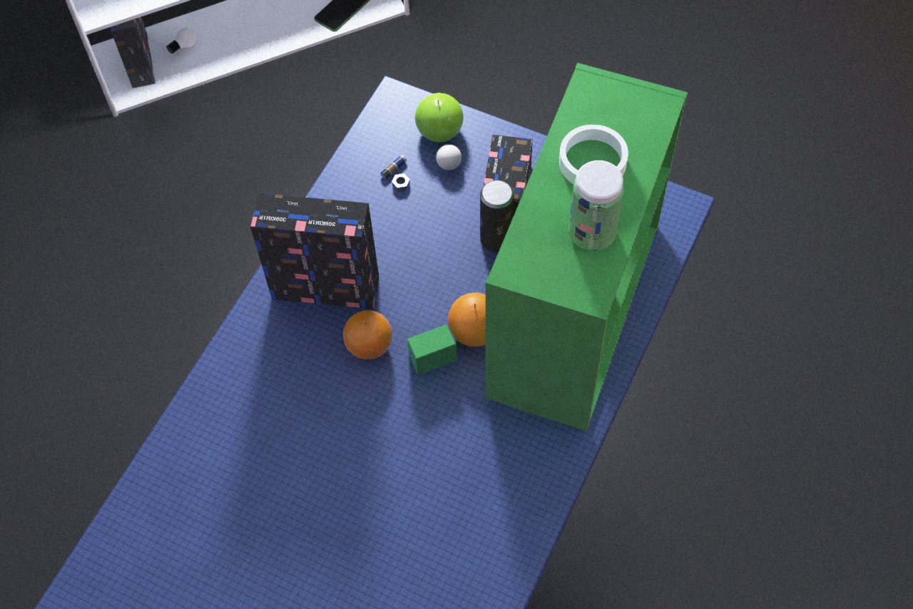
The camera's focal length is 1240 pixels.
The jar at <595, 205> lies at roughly 5 ft from the camera.
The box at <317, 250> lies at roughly 6 ft from the camera.
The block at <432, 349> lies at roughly 6 ft from the camera.
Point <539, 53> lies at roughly 11 ft from the camera.
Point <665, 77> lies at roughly 10 ft from the camera.
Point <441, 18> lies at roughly 11 ft from the camera.
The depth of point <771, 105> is 10 ft.
